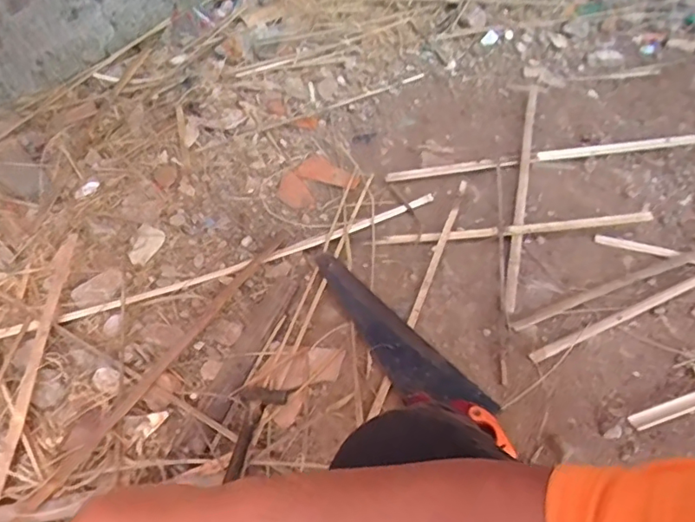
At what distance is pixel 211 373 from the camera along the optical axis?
96.2 centimetres

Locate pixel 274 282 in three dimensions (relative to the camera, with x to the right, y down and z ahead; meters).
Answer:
(-0.144, 0.042, 1.095)

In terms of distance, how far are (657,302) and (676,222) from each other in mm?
204

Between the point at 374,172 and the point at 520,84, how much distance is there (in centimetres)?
56.6

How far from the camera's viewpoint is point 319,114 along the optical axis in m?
1.46

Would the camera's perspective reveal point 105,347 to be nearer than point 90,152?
Yes

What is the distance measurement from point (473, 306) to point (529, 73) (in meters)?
0.87

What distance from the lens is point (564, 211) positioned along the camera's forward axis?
113.1 centimetres

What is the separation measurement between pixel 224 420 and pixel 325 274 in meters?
0.33

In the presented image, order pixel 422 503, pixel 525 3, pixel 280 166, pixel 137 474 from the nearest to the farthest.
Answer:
pixel 422 503, pixel 137 474, pixel 280 166, pixel 525 3

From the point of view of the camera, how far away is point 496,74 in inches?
62.08

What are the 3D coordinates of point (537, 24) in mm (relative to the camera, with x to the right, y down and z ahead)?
(600, -744, 1759)

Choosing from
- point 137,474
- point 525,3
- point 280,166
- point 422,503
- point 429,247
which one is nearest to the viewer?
point 422,503

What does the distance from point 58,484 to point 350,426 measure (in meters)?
0.44

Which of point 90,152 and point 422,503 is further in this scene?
point 90,152

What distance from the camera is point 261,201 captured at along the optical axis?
1.26 m

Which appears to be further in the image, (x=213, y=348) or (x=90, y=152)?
(x=90, y=152)

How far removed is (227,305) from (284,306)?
0.11 meters

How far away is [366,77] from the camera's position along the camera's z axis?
5.126ft

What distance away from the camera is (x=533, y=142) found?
1317 mm

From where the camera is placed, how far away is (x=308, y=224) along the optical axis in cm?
120.0

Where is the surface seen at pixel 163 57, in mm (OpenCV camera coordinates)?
(-555, -613, 1683)

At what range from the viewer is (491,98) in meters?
1.49
